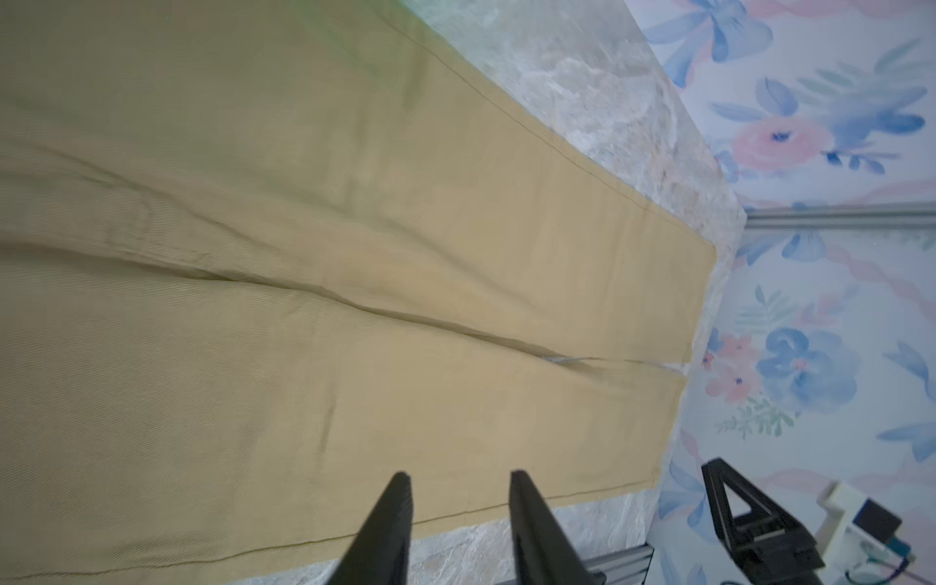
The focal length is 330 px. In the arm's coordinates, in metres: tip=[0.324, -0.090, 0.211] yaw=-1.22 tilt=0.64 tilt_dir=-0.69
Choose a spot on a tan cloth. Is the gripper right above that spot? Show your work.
Tan cloth: pixel (284, 202)
Spot straight below the gripper: (326, 331)
Error right in the picture ≈ -0.022 m
Error up in the picture ≈ 0.091 m
Picture right, in the arm's axes = (cos(yaw), sin(yaw)) = (cos(-1.22), sin(-1.22)) = (0.344, -0.939)
Picture up, in the arm's axes = (-sin(yaw), cos(yaw)) = (0.939, 0.344)
Move = error right * picture right + error up * picture up = -0.022 * (0.344, -0.939) + 0.091 * (0.939, 0.344) = (0.078, 0.052) m
Goal = tip + move = (0.324, -0.090) + (0.078, 0.052) = (0.402, -0.038) m
Length of the move = sqrt(0.078^2 + 0.052^2) = 0.094 m
Lined up (within 0.02 m)? 0.094 >= 0.02, so no
